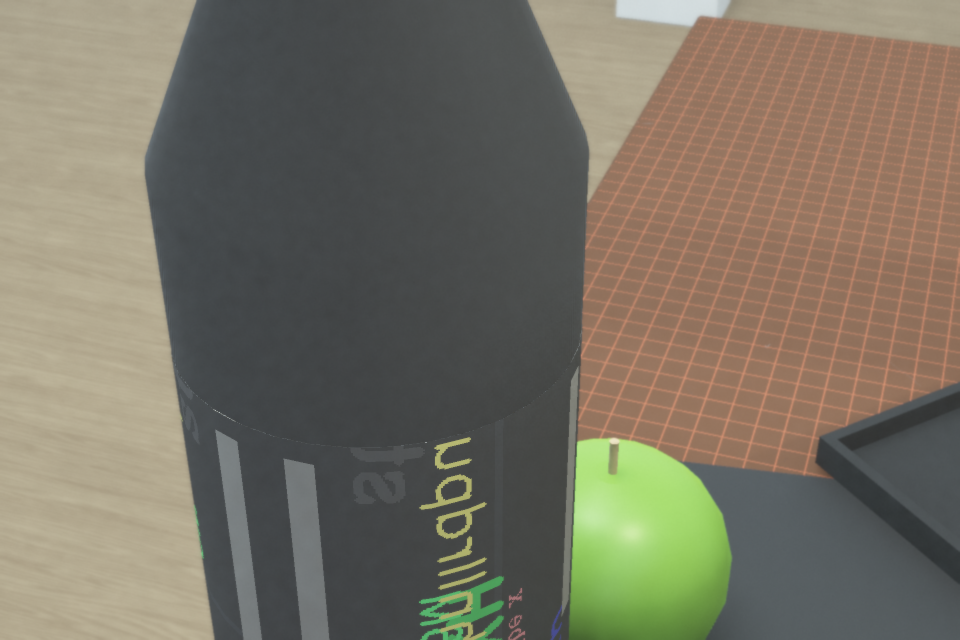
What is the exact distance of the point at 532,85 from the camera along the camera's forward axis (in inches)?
8.80

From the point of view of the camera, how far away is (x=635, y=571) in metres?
0.350

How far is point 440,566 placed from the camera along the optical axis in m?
0.250

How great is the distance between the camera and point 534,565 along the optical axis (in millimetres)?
265

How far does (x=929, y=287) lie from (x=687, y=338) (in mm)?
105

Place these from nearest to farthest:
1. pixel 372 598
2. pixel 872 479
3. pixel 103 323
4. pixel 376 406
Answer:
1. pixel 376 406
2. pixel 372 598
3. pixel 872 479
4. pixel 103 323

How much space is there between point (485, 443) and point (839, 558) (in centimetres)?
22.2

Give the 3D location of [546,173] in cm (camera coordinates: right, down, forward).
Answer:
(1.1, -2.3, 22.5)

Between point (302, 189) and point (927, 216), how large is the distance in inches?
17.68

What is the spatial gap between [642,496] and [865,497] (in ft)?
0.385

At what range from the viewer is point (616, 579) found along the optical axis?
0.350m

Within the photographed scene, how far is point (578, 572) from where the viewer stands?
35.1 centimetres

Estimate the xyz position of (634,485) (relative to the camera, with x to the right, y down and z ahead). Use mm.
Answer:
(39, 42, 362)

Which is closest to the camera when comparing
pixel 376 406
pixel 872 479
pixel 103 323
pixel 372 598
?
pixel 376 406

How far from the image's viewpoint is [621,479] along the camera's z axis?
1.192 feet

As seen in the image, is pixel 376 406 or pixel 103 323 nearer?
pixel 376 406

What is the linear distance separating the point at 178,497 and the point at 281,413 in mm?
1354

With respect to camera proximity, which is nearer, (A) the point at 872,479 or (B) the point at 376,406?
(B) the point at 376,406

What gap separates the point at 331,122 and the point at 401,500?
6.7 cm

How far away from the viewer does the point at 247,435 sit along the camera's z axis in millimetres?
238

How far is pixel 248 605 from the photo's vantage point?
26.4 cm

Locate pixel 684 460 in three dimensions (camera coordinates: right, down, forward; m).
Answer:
(0.068, 0.046, 0.468)
